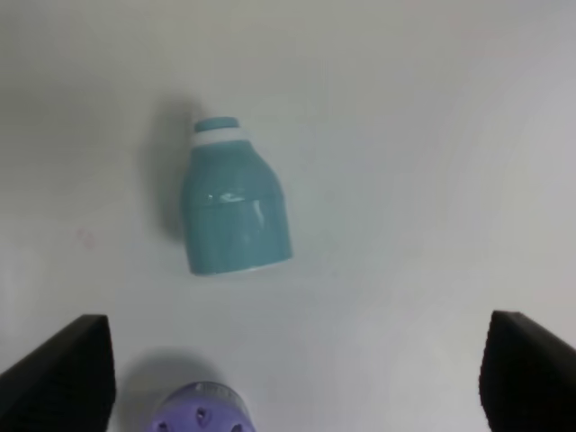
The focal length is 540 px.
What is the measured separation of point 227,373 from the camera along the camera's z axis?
37.1 centimetres

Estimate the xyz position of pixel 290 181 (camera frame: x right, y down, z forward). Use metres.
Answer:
(0.003, -0.027, 0.376)

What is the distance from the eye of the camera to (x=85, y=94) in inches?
14.41

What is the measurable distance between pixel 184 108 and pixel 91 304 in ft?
0.478

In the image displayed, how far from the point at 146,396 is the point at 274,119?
8.15 inches

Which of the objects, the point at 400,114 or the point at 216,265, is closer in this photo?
the point at 216,265

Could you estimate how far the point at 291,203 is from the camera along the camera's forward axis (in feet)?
1.232

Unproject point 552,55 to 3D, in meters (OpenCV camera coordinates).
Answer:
(0.191, -0.118, 0.393)

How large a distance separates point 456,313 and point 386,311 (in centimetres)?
5.0

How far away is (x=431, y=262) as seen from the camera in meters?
0.383

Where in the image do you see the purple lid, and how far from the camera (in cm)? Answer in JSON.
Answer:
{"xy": [198, 414], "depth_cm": 31.7}

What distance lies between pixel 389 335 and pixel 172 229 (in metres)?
0.167

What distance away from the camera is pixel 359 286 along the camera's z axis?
0.379 metres

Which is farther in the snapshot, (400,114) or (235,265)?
(400,114)

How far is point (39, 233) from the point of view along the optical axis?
1.188ft

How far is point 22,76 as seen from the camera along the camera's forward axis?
0.363 m

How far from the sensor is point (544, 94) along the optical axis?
39.1 centimetres

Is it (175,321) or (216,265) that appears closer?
(216,265)

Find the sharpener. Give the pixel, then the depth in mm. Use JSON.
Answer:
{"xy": [234, 211], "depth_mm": 282}
